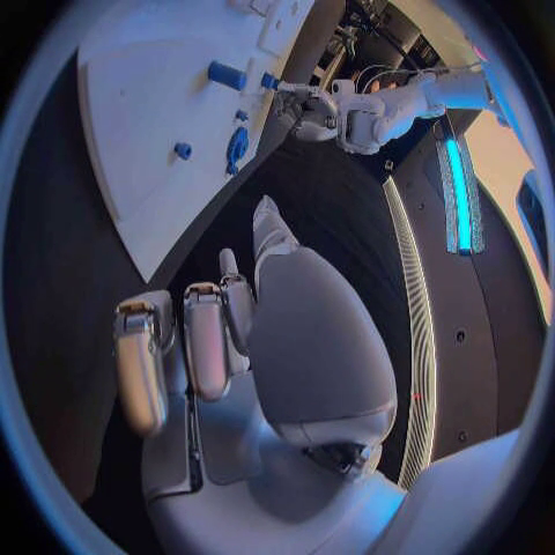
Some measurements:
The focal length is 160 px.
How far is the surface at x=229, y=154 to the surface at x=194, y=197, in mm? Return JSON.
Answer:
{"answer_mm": 98}
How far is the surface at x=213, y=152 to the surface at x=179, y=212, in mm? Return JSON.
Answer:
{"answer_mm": 92}
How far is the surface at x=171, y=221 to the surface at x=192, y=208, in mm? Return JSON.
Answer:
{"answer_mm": 56}
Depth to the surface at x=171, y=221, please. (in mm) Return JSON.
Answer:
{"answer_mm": 194}
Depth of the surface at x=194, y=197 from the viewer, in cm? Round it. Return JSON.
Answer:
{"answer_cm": 23}
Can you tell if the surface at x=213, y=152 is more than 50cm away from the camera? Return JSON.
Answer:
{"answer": false}
